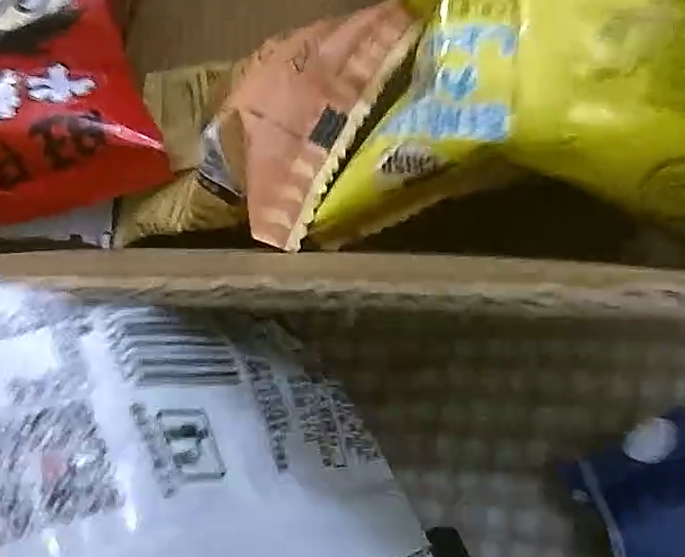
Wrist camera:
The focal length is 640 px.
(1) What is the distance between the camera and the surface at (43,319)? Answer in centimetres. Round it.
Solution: approximately 8 centimetres
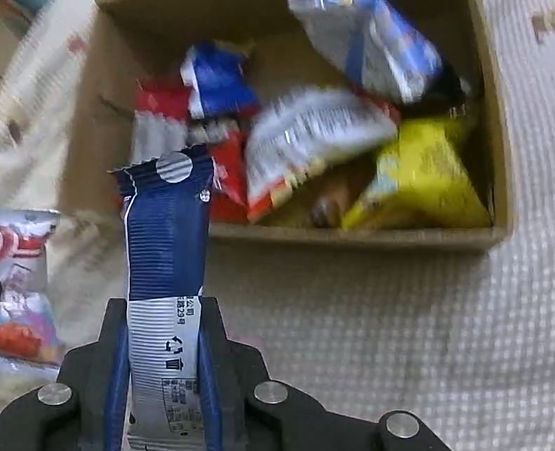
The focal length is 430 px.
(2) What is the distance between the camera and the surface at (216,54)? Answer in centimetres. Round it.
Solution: approximately 32 centimetres
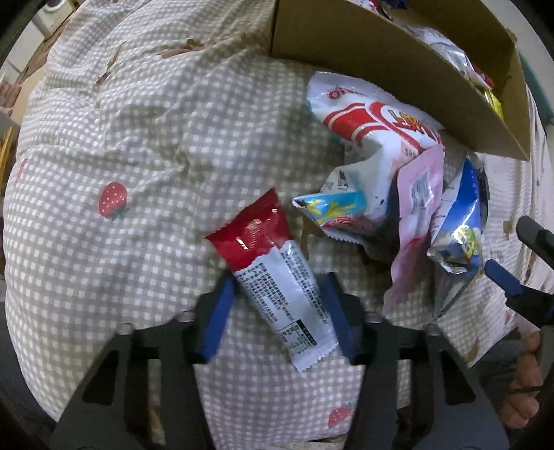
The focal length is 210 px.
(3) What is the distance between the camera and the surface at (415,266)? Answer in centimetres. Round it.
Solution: approximately 11 centimetres
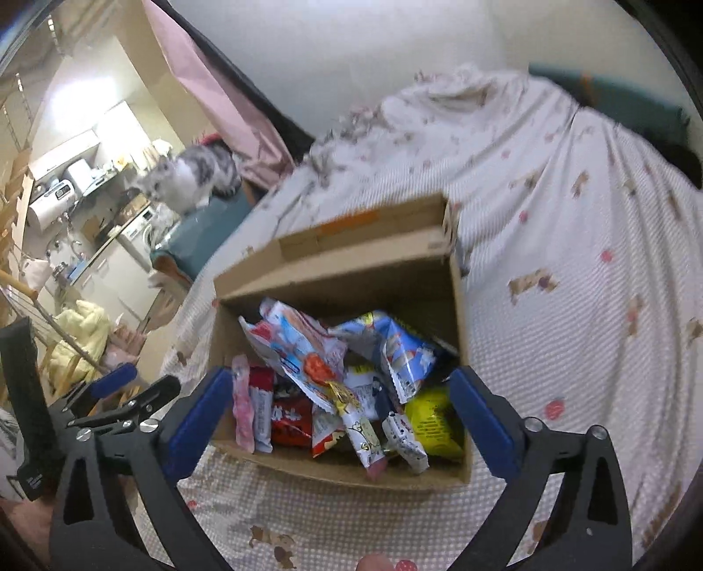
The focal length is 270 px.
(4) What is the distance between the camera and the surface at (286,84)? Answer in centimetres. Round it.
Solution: approximately 115 centimetres
